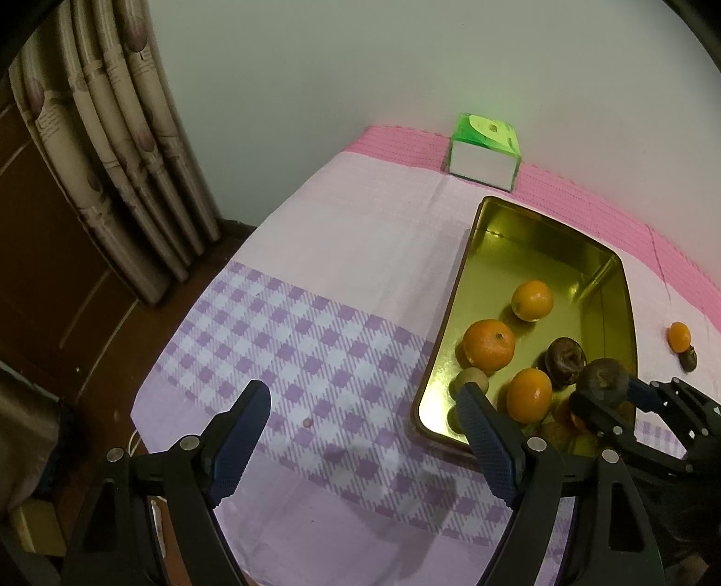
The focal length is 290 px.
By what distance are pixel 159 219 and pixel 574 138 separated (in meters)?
1.090

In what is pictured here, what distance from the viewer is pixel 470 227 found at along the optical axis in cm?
29.4

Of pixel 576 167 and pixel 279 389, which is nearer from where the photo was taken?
pixel 279 389

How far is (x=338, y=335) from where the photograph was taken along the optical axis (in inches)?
8.90

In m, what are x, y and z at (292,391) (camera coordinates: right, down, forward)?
(-0.051, 0.073, 0.202)

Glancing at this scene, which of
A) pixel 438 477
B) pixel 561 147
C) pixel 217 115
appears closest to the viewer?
pixel 438 477

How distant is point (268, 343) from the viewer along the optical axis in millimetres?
224

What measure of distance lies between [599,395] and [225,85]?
84.3 centimetres

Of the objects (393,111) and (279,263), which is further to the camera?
(393,111)

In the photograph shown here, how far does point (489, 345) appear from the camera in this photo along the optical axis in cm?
18.3

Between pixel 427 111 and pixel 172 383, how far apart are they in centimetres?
53.1

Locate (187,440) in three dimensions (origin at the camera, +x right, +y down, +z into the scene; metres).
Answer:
(-0.053, 0.045, 0.067)

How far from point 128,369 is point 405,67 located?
119.6cm

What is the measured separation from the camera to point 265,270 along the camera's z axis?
0.882 feet

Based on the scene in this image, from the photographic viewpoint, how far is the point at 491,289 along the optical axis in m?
0.246

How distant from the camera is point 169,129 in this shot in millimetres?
630

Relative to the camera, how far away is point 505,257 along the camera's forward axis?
26.8 cm
